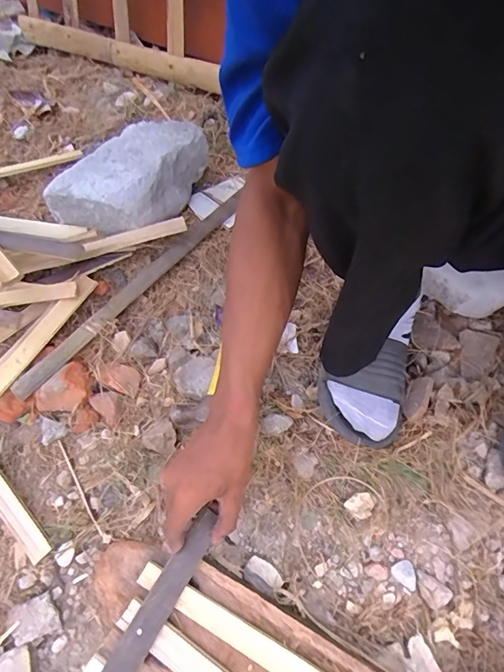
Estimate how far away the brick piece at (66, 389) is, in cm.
52.9
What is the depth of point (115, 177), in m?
0.619
